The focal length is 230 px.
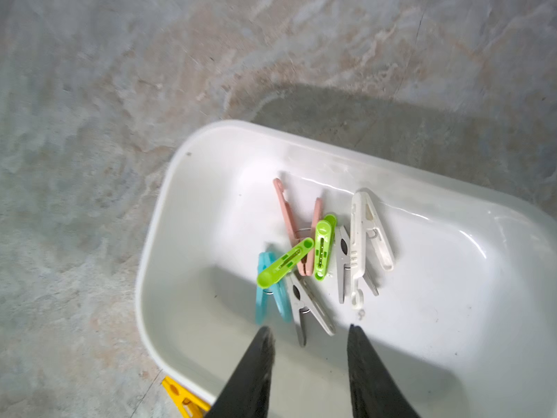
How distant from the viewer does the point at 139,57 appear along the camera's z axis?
0.277 m

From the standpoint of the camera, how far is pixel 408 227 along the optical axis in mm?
173

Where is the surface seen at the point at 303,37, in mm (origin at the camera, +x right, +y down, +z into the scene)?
(24, -147, 213)

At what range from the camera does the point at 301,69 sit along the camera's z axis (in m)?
0.212

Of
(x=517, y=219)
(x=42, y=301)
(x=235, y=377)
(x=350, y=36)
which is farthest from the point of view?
(x=42, y=301)

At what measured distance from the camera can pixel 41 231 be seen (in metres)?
0.313

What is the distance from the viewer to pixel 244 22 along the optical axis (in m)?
0.235

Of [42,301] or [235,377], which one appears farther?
[42,301]

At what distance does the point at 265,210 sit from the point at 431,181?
5.34 inches

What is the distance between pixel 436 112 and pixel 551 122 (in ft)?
0.254

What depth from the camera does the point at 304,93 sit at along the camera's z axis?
0.691 feet

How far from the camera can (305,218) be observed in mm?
203

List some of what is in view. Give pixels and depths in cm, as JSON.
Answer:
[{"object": "storage box", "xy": [189, 202], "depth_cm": 19.3}]

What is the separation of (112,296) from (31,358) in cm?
13.6

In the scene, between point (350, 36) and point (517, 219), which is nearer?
point (517, 219)

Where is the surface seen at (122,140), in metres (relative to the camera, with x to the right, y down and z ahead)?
(-0.169, -0.070, 0.278)

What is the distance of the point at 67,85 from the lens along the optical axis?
31.1 cm

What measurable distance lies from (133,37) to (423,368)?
0.412 meters
